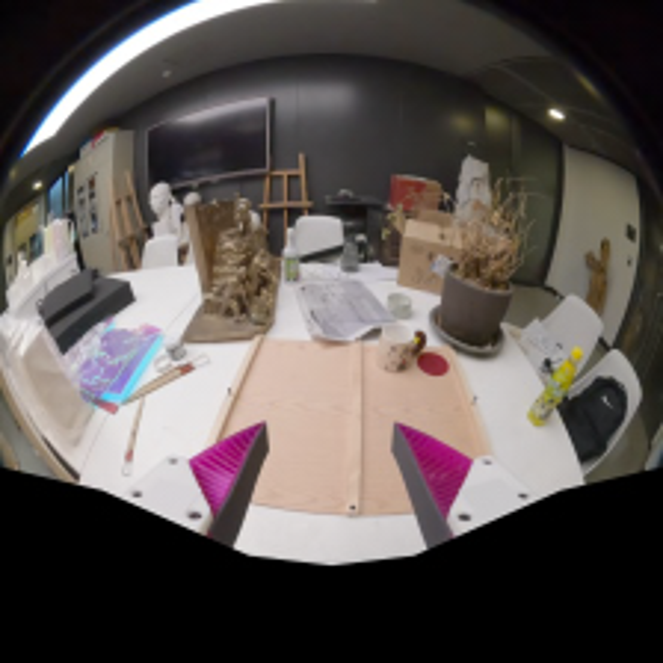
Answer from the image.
Depth comparison of pixel 377,392 and the papers at 344,303: the farther is the papers at 344,303.
The estimated distance from the brown mat at 306,415 to pixel 173,297 is eighty-five centimetres.
In camera coordinates, pixel 187,190 has a depth of two hundred twenty-two centimetres.
The brown mat at 306,415 sits fifty-two centimetres from the camera.
The distance between the lens and the plant pot at 475,309 is sixty-three centimetres.
Between pixel 406,377 and pixel 173,297, the one closer to the camera is pixel 406,377.
